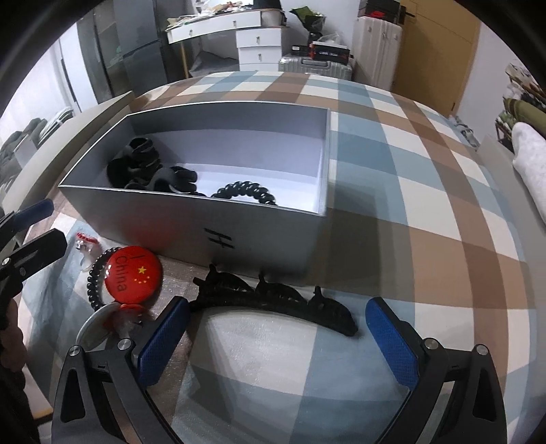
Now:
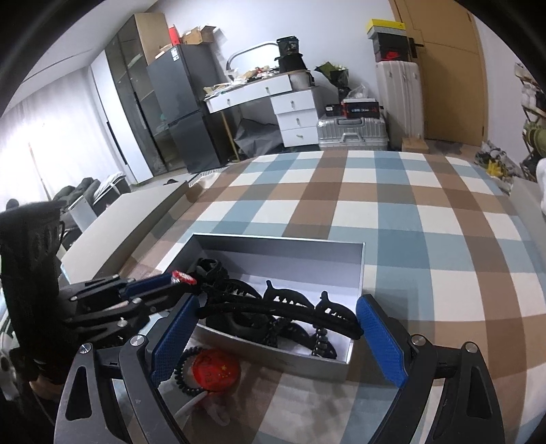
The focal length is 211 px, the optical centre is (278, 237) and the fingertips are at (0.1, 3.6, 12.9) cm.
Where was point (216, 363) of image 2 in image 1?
[133, 264]
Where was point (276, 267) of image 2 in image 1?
[215, 147]
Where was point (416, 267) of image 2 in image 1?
[382, 171]
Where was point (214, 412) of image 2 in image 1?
[125, 333]
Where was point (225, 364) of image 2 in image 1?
[144, 264]
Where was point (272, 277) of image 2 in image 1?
[211, 162]
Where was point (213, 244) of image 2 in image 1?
[147, 124]
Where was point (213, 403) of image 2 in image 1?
[125, 321]
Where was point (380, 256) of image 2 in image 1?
[341, 154]
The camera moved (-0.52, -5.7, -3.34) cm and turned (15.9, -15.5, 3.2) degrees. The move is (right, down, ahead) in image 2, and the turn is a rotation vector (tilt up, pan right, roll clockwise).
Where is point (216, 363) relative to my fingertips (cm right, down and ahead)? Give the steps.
In image 1: (133, 264)
Lens distortion: too large to triangulate
Depth: about 15.9 cm
Right of the camera: about -5.6 cm
Down from the camera: about 11.3 cm
From the fingertips = (right, down, depth) - fingertips = (-5.6, 11.3, 15.9) - (0.1, 3.6, 12.9) = (-5.7, 7.7, 3.0) cm
If I closed now, would that point be between the fingertips? no
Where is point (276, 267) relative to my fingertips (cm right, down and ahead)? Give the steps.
In image 1: (215, 147)
Lens distortion: too large to triangulate
Depth: about 21.5 cm
Right of the camera = (x - centre x) * depth / focal length = (276 - 278) * 21.5 / 211 = -0.2 cm
Down from the camera = (y - centre y) * depth / focal length = (267 - 237) * 21.5 / 211 = 3.1 cm
From the fingertips = (right, down, depth) - fingertips = (-0.2, 3.1, 21.5) - (0.1, 3.6, 12.9) = (-0.3, -0.5, 8.6) cm
If I closed now, would that point be between the fingertips? no
